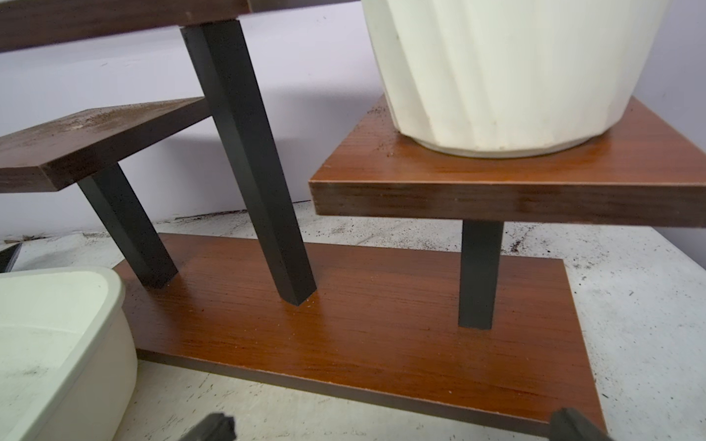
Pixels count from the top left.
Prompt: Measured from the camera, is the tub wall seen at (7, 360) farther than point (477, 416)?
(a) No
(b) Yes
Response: (b)

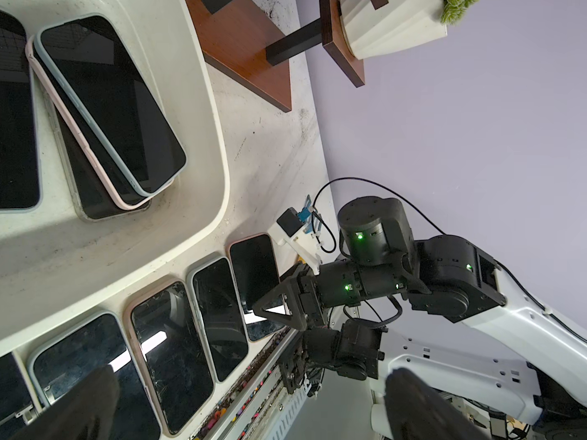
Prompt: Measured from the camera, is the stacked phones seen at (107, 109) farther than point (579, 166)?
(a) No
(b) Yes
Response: (a)

